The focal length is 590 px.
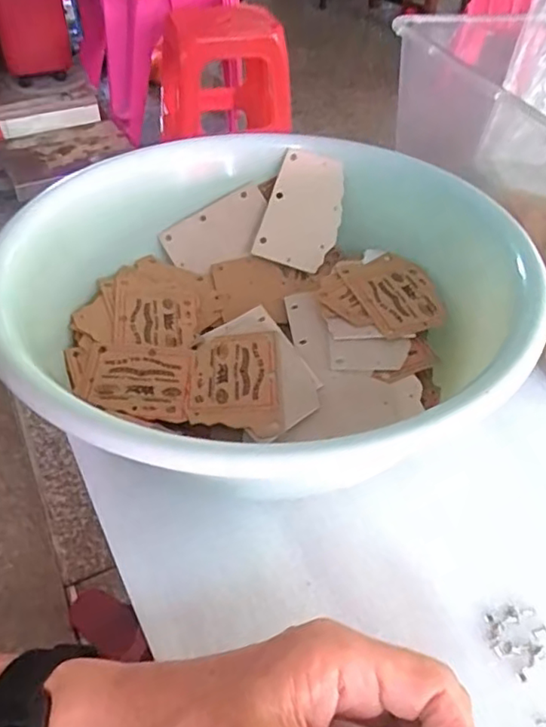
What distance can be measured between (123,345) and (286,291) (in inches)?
4.97

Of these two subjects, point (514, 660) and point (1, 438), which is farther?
point (1, 438)

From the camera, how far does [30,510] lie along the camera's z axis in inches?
44.43

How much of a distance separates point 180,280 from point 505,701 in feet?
1.020

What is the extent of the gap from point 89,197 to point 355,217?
0.631 feet

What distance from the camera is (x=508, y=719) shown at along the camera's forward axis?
26.2 centimetres

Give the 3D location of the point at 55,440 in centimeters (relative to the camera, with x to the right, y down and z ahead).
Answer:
(-45.4, 15.9, 123.4)

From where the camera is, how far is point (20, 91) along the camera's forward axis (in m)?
1.883

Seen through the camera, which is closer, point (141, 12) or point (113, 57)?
point (141, 12)

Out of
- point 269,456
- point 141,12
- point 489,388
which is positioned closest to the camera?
point 269,456

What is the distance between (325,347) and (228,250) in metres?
0.125

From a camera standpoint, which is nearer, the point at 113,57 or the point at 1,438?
the point at 1,438

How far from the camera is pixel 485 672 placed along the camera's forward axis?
10.79 inches

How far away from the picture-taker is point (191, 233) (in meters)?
0.444

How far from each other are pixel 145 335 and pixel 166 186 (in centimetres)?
12.9

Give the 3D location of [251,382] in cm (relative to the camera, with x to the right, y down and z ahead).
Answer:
(-1.3, 1.1, 34.5)

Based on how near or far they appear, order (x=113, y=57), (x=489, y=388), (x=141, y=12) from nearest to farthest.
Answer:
(x=489, y=388) < (x=141, y=12) < (x=113, y=57)

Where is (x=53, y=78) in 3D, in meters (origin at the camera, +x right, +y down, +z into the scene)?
(-0.726, -0.941, 1.911)

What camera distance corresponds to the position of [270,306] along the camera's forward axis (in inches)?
16.33

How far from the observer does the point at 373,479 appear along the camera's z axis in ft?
1.040

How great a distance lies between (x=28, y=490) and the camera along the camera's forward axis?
114.4cm

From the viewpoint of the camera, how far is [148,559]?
0.963ft

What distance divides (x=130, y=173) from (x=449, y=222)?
221 millimetres
